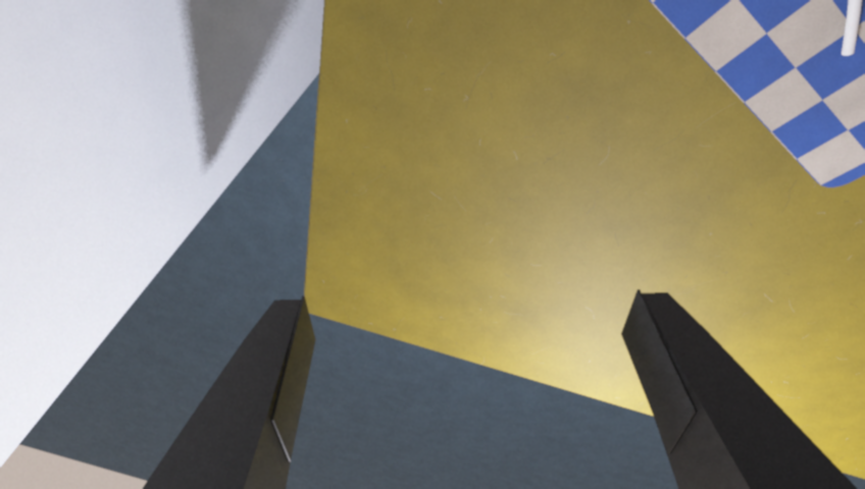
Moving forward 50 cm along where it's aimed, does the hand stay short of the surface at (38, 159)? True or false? false
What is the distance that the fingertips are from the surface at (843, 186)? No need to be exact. 37 cm
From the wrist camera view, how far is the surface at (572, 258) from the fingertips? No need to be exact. 34 cm
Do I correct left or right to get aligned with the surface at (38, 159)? left
